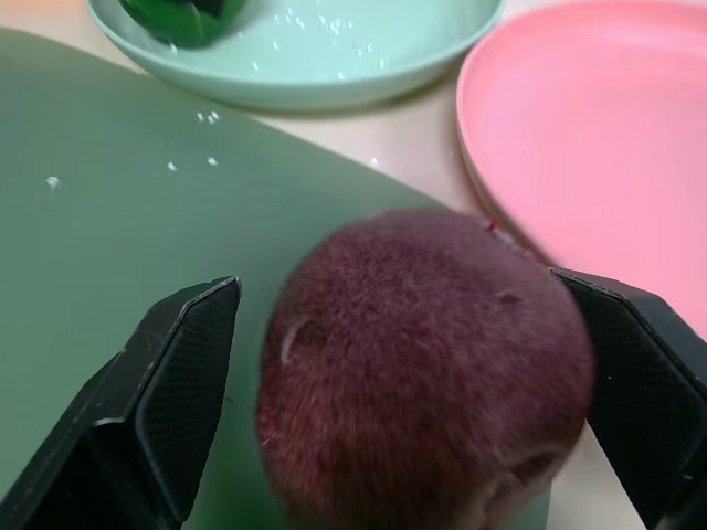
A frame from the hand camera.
From where the picture was taken, the spot at pixel (380,364) is about 6.7 centimeters away.
Of the spot at pixel (362,351) and the spot at pixel (458,157), the one farther from the camera is the spot at pixel (458,157).
Taking depth into account, the spot at pixel (179,40) and the spot at pixel (438,171) are 13.0 centimeters apart.
The photo places the spot at pixel (438,171) at a depth of 16.3 centimeters.
The direct distance between the spot at pixel (362,351) and the spot at pixel (458,157) works out to 11.9 centimeters.
Of the two, the spot at pixel (179,40) and the spot at pixel (500,466), the farther is the spot at pixel (179,40).
The camera is separated from the spot at pixel (456,490) by 6.3 centimeters.
Between the spot at pixel (500,466) and the spot at pixel (456,490), the distance is 0.7 centimeters.
